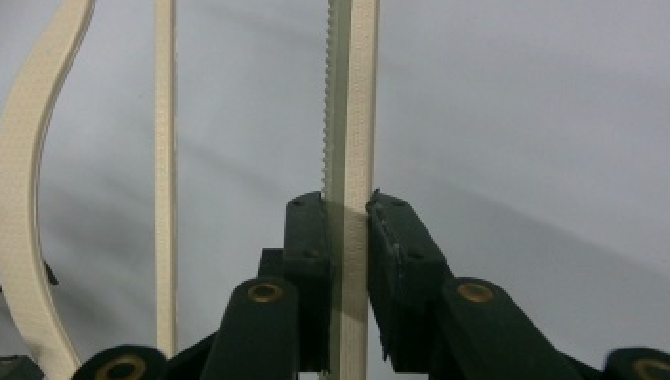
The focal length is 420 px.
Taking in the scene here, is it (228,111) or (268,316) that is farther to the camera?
(228,111)

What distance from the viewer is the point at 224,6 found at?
0.213 meters

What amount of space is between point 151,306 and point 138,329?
1.2 cm

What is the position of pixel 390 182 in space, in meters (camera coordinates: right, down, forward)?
(0.022, -0.003, 0.169)

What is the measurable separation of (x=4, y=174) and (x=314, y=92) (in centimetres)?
12.5

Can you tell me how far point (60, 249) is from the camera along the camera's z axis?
199 mm

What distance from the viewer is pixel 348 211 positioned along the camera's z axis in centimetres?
8.8

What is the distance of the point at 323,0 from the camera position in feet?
0.652

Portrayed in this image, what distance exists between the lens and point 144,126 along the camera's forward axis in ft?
0.675

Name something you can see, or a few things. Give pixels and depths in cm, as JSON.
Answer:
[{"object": "ridged straight bar", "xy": [348, 117], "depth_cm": 8.7}]

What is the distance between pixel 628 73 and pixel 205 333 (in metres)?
0.193

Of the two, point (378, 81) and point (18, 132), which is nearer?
point (18, 132)

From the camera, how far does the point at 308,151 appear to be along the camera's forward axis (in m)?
0.181

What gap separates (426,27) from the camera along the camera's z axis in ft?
0.600

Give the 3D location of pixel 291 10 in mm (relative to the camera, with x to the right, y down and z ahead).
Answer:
(-22, -87, 203)

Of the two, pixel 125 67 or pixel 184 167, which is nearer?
pixel 184 167

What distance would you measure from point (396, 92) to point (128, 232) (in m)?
0.139

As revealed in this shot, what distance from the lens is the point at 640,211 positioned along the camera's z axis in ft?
0.481
